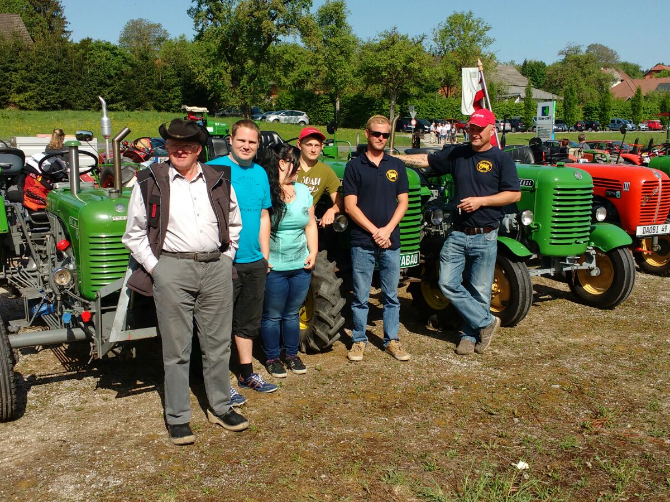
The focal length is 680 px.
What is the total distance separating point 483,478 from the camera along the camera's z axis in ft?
11.4

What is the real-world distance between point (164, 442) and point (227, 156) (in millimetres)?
1775

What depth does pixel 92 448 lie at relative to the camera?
3.83 m

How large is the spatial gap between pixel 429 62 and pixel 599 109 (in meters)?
18.2

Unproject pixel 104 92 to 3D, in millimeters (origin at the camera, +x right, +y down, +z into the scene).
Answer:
(-13623, -9394, 39882)

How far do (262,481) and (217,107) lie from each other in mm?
42647

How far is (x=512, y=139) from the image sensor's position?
36517 millimetres

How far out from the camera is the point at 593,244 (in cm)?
684

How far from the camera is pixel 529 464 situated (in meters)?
3.71

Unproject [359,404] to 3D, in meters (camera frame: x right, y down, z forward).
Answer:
(0.16, 1.02, 4.50)

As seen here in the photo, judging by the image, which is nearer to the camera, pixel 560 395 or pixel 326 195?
pixel 560 395

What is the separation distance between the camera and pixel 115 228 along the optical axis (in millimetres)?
4191

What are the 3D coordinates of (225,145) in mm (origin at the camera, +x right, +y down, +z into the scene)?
(-1155, -1113, 7118)

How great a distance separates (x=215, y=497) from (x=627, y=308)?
5242 millimetres

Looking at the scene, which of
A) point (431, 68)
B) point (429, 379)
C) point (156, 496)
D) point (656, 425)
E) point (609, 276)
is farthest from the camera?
point (431, 68)

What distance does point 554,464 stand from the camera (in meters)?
3.73

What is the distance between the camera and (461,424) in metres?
4.22

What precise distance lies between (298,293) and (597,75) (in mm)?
82262

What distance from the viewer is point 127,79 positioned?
40748mm

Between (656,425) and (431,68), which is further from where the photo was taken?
(431,68)

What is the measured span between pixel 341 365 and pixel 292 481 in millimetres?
1815

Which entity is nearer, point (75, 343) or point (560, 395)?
point (560, 395)

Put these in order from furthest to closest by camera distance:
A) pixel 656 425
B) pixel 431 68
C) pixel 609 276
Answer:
pixel 431 68 > pixel 609 276 > pixel 656 425
